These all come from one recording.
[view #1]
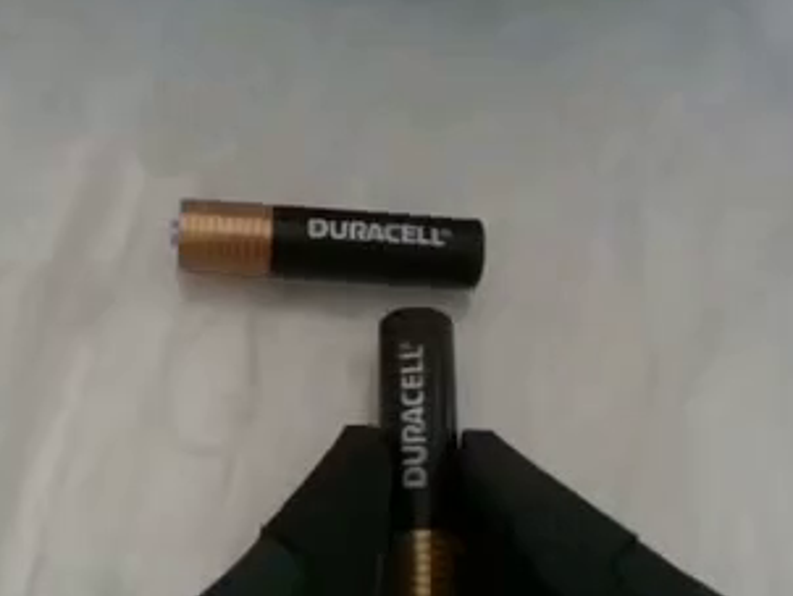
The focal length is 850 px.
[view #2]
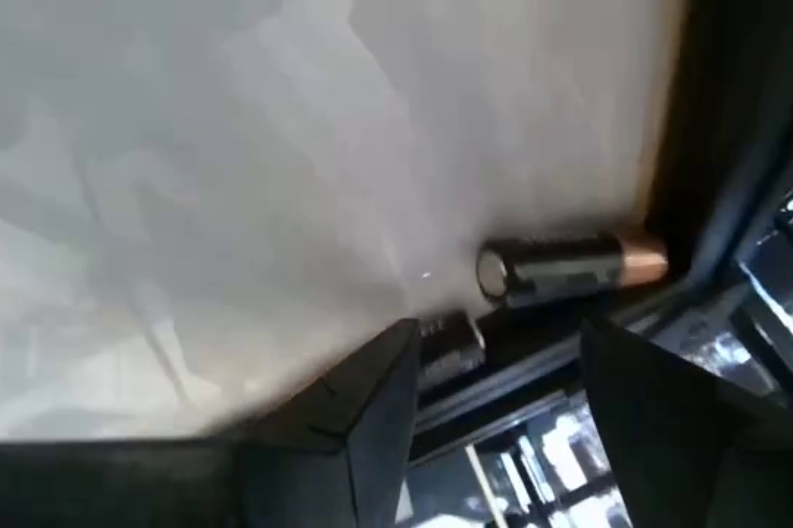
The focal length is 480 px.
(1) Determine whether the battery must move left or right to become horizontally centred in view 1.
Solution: Right.
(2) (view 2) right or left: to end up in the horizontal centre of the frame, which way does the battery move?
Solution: Left.
